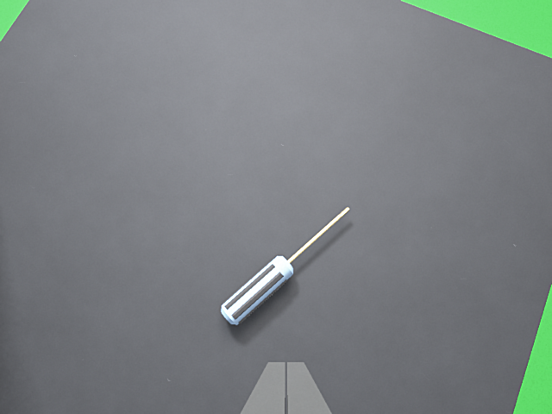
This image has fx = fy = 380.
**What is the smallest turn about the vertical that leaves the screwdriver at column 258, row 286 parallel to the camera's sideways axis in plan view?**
41°

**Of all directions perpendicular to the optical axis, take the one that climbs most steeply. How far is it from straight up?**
78°

